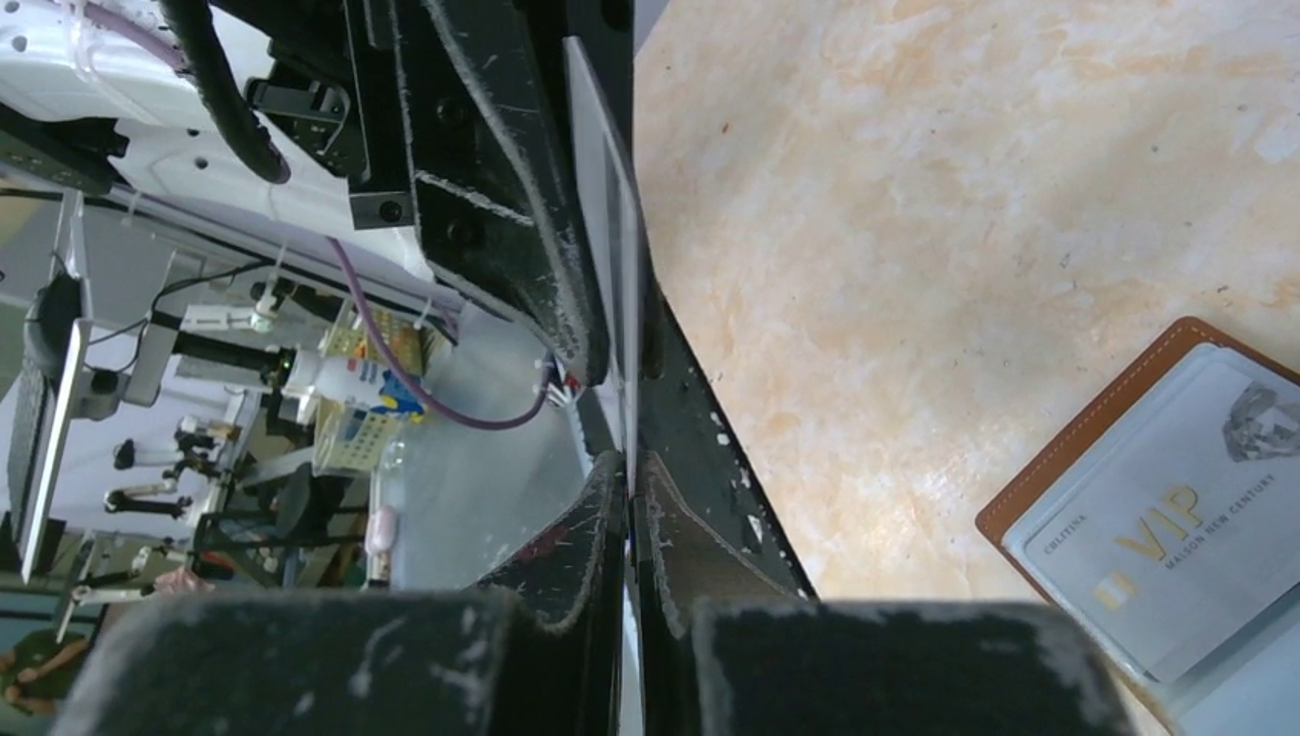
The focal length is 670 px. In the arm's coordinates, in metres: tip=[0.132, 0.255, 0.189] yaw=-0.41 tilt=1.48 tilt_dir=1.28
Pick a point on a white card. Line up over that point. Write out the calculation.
White card: at (1167, 548)
Going straight down, the gripper lands at: (1012, 586)
Error right in the image ≈ 0.055 m
Error up in the image ≈ -0.001 m
Image right, in the arm's axes = (cos(yaw), sin(yaw)) = (cos(-0.41), sin(-0.41)) = (0.917, -0.399)
Image up, in the arm's axes = (-sin(yaw), cos(yaw)) = (0.399, 0.917)
Move = error right * image right + error up * image up = 0.055 * (0.917, -0.399) + (-0.001) * (0.399, 0.917) = (0.050, -0.023) m
Goal = tip + move = (0.132, 0.255) + (0.050, -0.023) = (0.182, 0.232) m
Distance to move = sqrt(0.050^2 + (-0.023)^2) = 0.055 m
Lined up already (within 0.02 m)? 0.055 >= 0.02, so no
